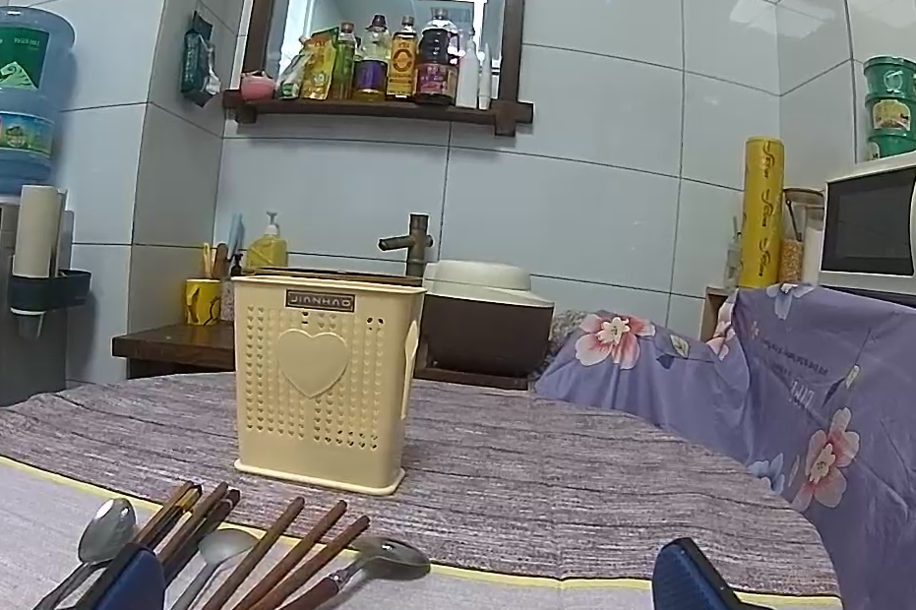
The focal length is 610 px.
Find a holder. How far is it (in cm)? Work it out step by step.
Location: (326, 383)
Edge pixels: (237, 376), (409, 391)
Span in pixels = sqrt((409 - 237)**2 + (391 - 376)**2) = 173 px
Real span ~ 13.3 cm
Distance from the camera = focal length * real span / span in pixels = 610 * 13.3 / 173 = 46.9 cm
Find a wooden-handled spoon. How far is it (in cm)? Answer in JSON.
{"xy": [309, 604], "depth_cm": 27.6}
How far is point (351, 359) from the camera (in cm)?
43.2
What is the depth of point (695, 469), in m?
0.544
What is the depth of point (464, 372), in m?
1.019
